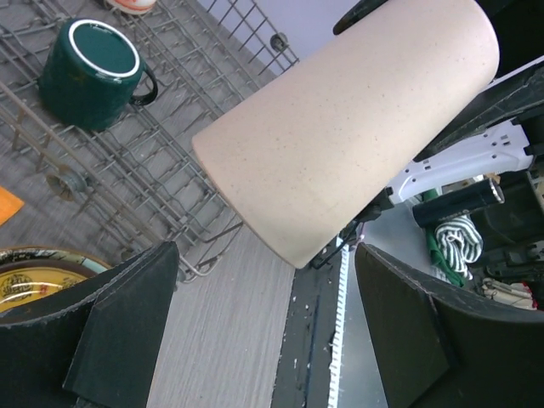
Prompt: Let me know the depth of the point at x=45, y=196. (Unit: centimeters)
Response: 34.3 cm

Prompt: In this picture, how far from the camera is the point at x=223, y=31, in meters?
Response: 0.645 m

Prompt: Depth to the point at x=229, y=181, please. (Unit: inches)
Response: 4.7 in

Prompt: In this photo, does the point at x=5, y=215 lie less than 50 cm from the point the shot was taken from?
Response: yes

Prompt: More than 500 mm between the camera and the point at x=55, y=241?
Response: no

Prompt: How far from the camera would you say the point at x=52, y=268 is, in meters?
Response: 0.297 m

